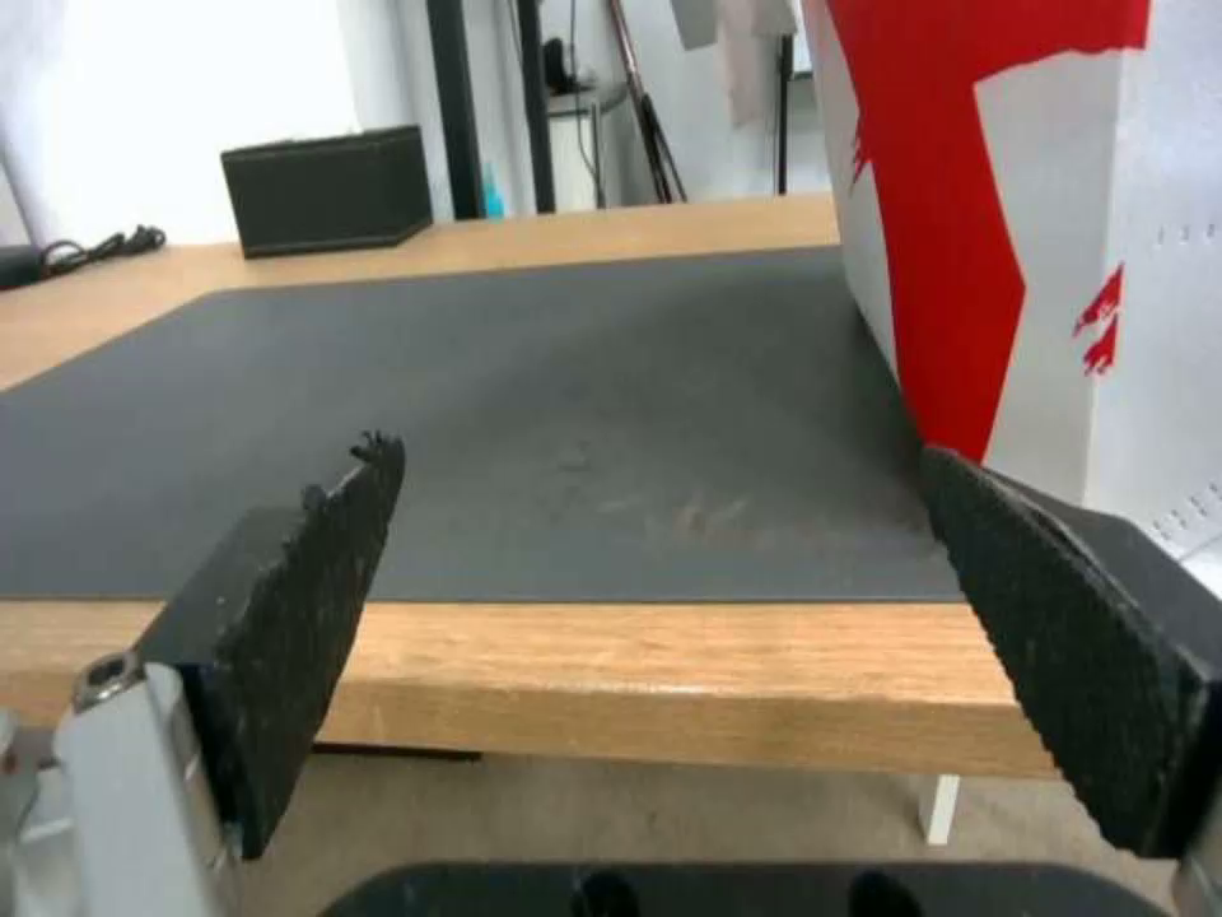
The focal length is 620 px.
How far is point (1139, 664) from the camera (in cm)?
7.3
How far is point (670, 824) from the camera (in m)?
1.034
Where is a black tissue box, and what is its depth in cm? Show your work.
Position in the image: (337, 192)
Edge pixels: (233, 206), (427, 182)
Size in the image = sqrt((427 - 233)^2 + (206 - 182)^2) = 195 px
True size: about 22.9 cm
Depth = focal length * true size / size in the image = 620 * 22.9 / 195 = 72.8 cm
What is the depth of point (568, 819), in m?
1.059
